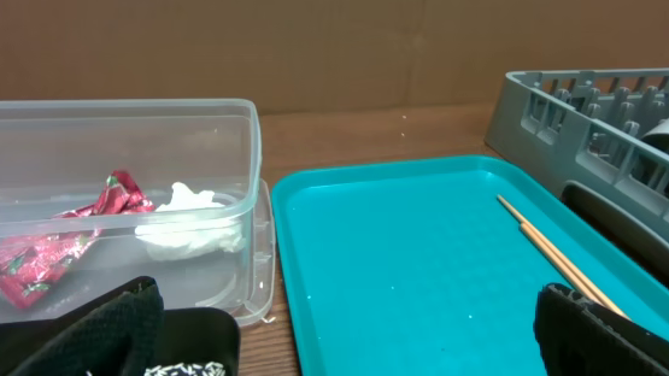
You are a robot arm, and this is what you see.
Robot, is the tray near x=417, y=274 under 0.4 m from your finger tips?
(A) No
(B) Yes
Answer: B
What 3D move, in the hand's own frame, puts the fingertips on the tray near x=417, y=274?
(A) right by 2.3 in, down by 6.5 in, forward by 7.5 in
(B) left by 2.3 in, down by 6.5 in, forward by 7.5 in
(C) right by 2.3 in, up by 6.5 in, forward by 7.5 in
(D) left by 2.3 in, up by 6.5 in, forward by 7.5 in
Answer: A
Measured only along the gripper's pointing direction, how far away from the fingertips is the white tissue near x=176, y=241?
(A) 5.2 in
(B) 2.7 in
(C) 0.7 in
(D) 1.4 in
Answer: A
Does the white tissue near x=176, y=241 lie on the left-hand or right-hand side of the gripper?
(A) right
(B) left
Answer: B
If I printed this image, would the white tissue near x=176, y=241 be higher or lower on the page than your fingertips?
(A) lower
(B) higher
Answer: B
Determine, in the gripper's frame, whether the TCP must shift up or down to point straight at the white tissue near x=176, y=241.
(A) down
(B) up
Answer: A
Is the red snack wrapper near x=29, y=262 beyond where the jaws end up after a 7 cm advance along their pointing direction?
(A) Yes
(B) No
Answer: A
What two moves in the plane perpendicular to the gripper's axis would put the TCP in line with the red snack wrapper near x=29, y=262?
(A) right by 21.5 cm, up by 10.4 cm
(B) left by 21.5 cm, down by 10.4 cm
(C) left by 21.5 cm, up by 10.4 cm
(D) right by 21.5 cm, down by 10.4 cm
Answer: B
